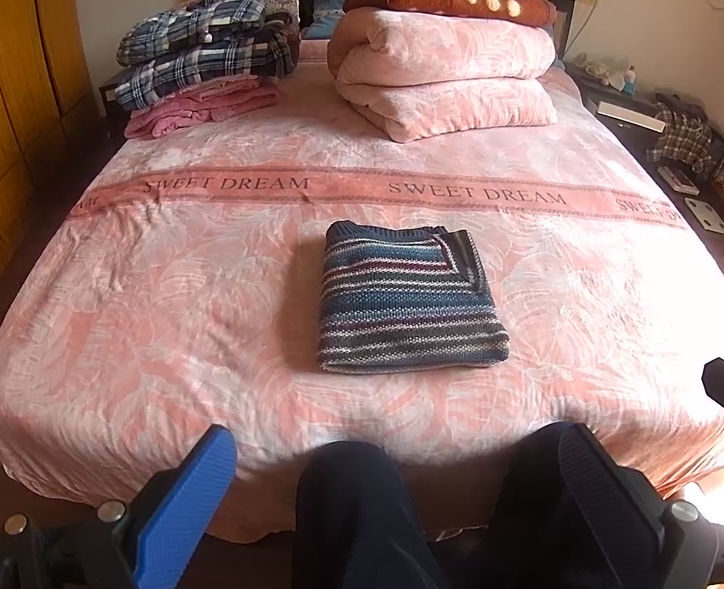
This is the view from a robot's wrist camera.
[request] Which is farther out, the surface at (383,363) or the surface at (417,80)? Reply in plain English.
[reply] Of the surface at (383,363) and the surface at (417,80), the more remote from the camera is the surface at (417,80).
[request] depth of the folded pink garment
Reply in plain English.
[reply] The distance between the lens and the folded pink garment is 108.4 cm.
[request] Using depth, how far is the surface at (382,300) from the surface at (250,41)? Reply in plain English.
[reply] Going straight from the surface at (382,300) to the surface at (250,41) covers 94.2 cm.
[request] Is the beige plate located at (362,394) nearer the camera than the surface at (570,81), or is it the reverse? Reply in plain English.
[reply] I don't see the beige plate anywhere in the frame.
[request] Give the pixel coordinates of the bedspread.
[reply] (169,309)
